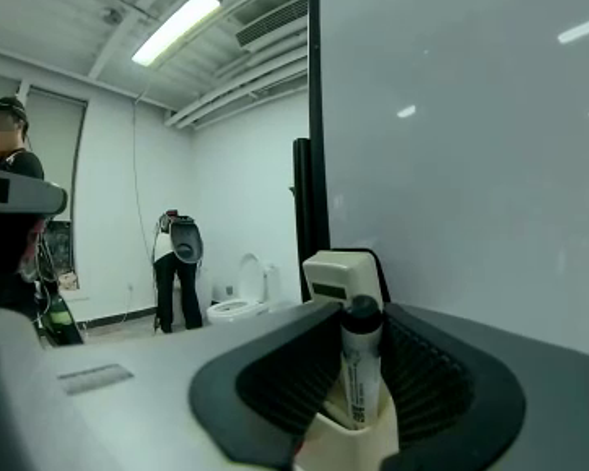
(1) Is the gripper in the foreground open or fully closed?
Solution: Partly open
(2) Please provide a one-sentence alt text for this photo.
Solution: A gripper with dark, ribbed fingers is positioned around a black-topped marker in a white-walled room with a toilet in the background.
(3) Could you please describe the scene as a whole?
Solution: In the foreground, the dark fingers of a gripper surround a light-coloured marker with a black top, beside a beige object and a large, glossy pale panel. Behind them is a white-walled room with exposed ceiling pipes, a bright overhead light and a white toilet with its lid raised. One person stands near the toilet wearing equipment on the back, and another is partly visible at the left edge.
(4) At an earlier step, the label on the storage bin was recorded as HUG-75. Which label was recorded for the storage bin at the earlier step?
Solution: The label recorded for the storage bin was HUG-75.
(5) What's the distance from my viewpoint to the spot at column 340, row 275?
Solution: Roughly 17.3cm.
